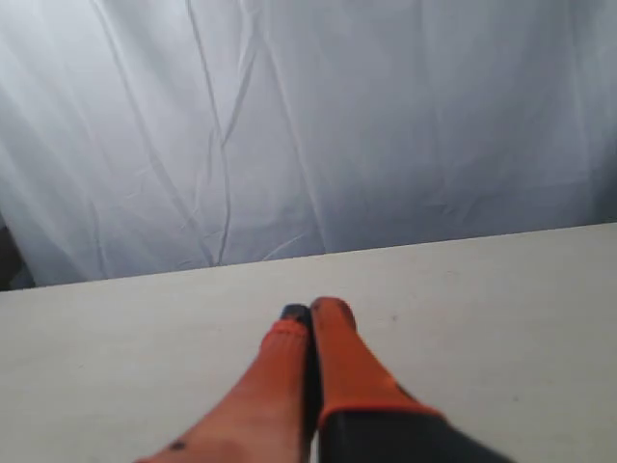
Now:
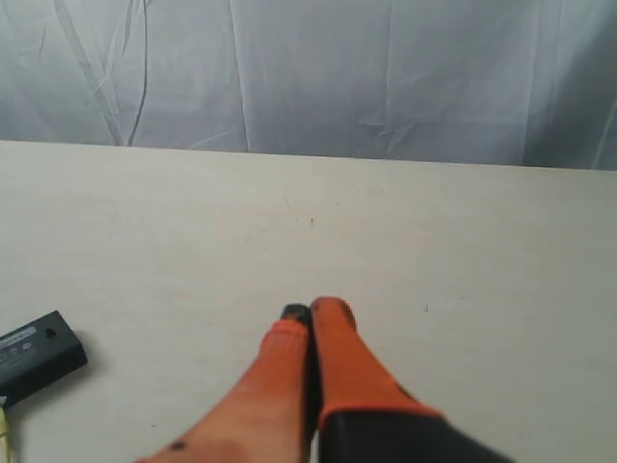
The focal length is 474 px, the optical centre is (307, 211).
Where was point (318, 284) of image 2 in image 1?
[415, 386]
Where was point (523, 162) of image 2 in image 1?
[593, 220]
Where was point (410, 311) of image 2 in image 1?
[507, 405]
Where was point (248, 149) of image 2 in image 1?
[324, 246]
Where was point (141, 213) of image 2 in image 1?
[246, 333]
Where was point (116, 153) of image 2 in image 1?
[214, 275]
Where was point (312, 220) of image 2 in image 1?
[397, 318]
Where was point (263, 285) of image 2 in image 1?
hidden
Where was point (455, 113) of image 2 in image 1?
[514, 183]
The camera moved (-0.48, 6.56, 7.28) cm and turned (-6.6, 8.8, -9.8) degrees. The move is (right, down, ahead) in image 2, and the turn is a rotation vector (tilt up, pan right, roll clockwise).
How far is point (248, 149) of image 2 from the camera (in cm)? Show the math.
Match in image 1: (324, 246)
Lens distortion: small
Corrected for the turn = (324, 246) rotated by (6.6, -8.8, 9.8) degrees = (250, 188)
Shift in y = 188 - 149 = 39 px
Pixels from centre = 188 - 211 = -23 px
Depth = (focal length × move down - pixels from centre × move ahead) / shift = (474 × 6.56 - (-23) × 7.28) / 39 = (3109.44 - (-167.44)) / 39 = 3276.88 / 39 = 84.0 cm
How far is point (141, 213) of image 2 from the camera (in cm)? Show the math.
Match in image 1: (246, 333)
Lens distortion: small
Corrected for the turn = (246, 333) rotated by (6.6, -8.8, 9.8) degrees = (157, 261)
Shift in y = 261 - 213 = 48 px
Pixels from centre = 261 - 211 = 50 px
Depth = (focal length × move down - pixels from centre × move ahead) / shift = (474 × 6.56 - 50 × 7.28) / 48 = (3109.44 - 364) / 48 = 2745.44 / 48 = 57.2 cm
